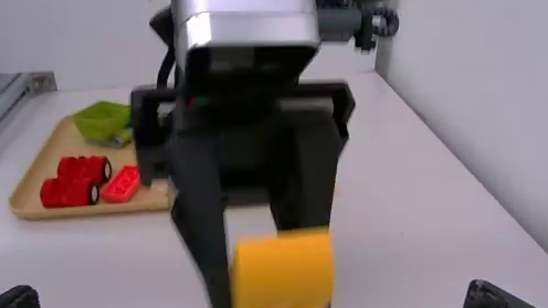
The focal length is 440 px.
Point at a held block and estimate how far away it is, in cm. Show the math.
Position in the image: (282, 279)
Edges: (232, 293), (333, 282)
Apparent size = √((333 − 232)² + (293 − 282)²) = 102 px
Real size ≈ 3.4 cm
Distance from the camera = focal length × real size / apparent size = 440 × 3.4 / 102 = 14.7 cm
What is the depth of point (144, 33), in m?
0.80
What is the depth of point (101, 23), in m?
0.79
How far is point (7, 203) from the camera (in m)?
0.53
